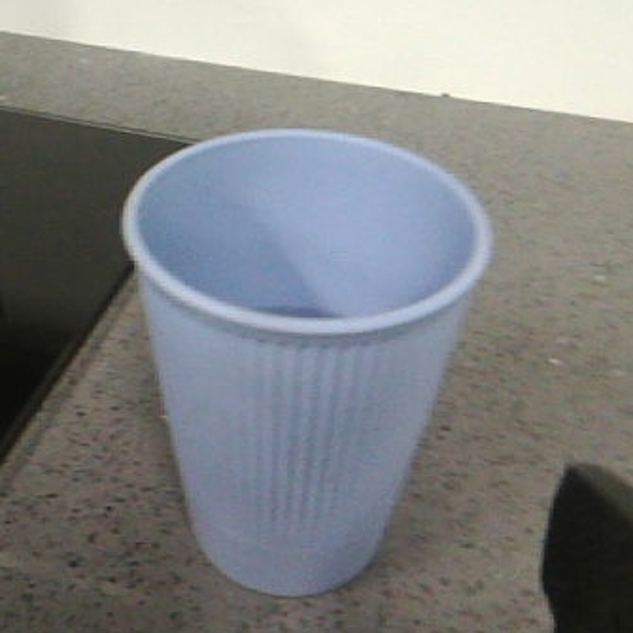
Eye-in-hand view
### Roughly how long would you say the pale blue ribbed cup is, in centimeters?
11.7 centimeters

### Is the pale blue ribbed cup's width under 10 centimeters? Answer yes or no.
yes

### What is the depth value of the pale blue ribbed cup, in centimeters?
25.7 centimeters

